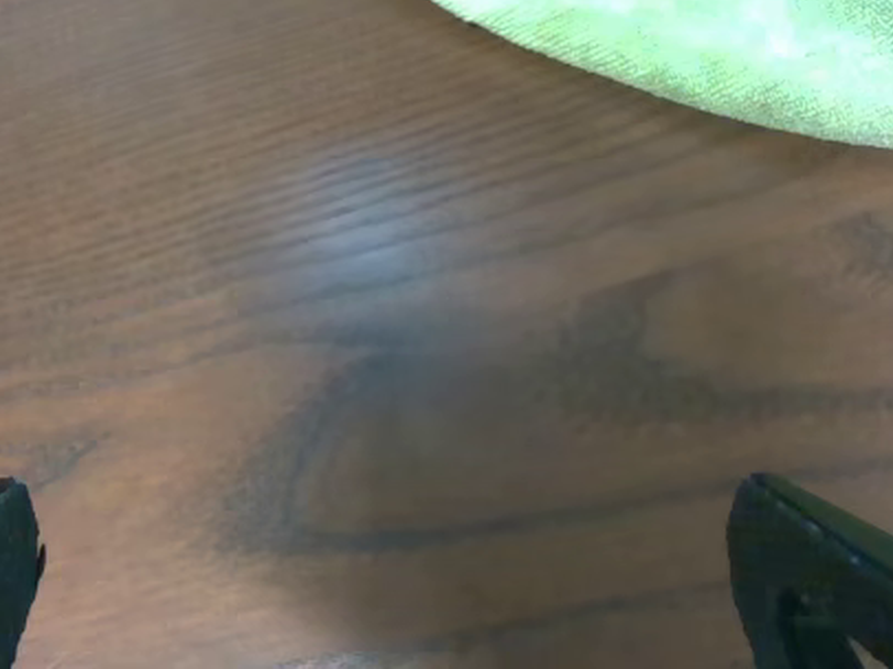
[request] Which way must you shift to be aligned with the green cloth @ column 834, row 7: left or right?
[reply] right
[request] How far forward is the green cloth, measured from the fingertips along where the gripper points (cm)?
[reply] 14.2
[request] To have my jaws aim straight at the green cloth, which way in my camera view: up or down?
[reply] up
